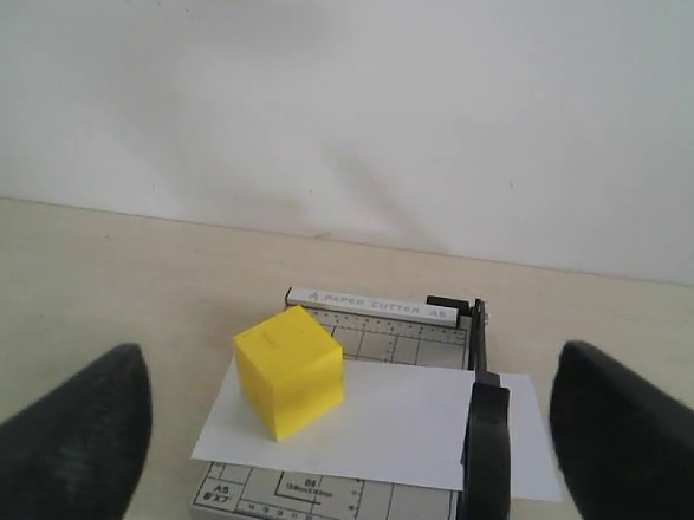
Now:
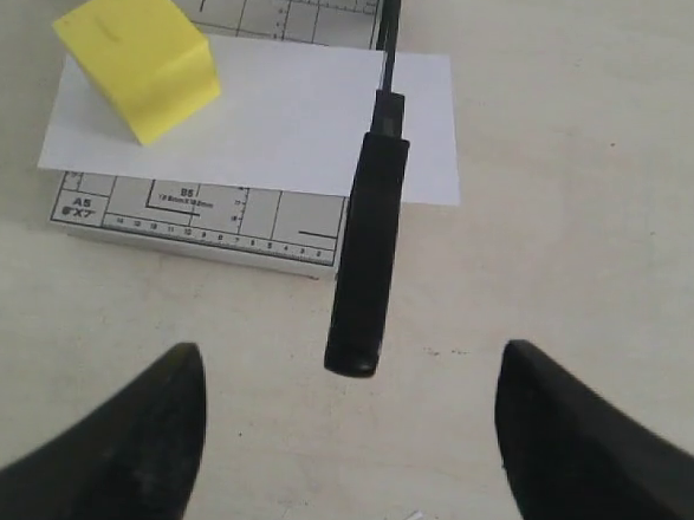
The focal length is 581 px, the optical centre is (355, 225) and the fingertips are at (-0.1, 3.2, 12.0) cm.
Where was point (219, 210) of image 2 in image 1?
[337, 500]
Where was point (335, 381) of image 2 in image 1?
out of view
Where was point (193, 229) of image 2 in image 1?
[314, 517]
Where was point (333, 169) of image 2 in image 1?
[437, 462]
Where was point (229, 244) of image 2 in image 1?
out of view
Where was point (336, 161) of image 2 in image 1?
[438, 455]
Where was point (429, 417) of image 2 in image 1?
out of view
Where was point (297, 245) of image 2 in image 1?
out of view
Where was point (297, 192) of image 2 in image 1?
[408, 484]
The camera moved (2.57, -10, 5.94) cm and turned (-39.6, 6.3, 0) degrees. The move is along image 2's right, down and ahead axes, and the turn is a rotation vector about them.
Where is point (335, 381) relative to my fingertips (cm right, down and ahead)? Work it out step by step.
Same point in image 1: out of view, so can't triangulate
Depth by eye: about 36.7 cm
Right of the camera = (x - centre x) * depth / focal length = (335 - 355) * 36.7 / 581 = -1.3 cm
Down from the camera = (y - centre y) * depth / focal length = (381 - 225) * 36.7 / 581 = 9.9 cm
From the fingertips = (right, down, depth) - fingertips = (-1.3, 9.9, 36.7) - (-0.1, 3.2, 12.0) = (-1.2, 6.7, 24.7) cm
Between the fingers? no
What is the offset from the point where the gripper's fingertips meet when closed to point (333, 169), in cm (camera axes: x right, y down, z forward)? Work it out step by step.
Same point in image 1: (437, 462)
Lens distortion: small
Corrected for the turn = (437, 462) rotated by (39.6, -6.3, 0) degrees = (369, 42)
Parallax in y = 42 - 169 = -127 px
Pixels from centre = 42 - 225 = -183 px
Depth = (focal length * move down - pixels from centre * move ahead) / parallax = (581 * (-10) - (-183) * 5.94) / (-127) = (-5810 - (-1087.02)) / (-127) = -4722.98 / (-127) = 37.2 cm
Right of the camera = (x - centre x) * depth / focal length = (333 - 355) * 37.2 / 581 = -1.4 cm
Down from the camera = (y - centre y) * depth / focal length = (169 - 225) * 37.2 / 581 = -3.6 cm
From the fingertips = (right, down, depth) - fingertips = (-1.4, -3.6, 37.2) - (-0.1, 3.2, 12.0) = (-1.3, -6.8, 25.2) cm
Between the fingers? no
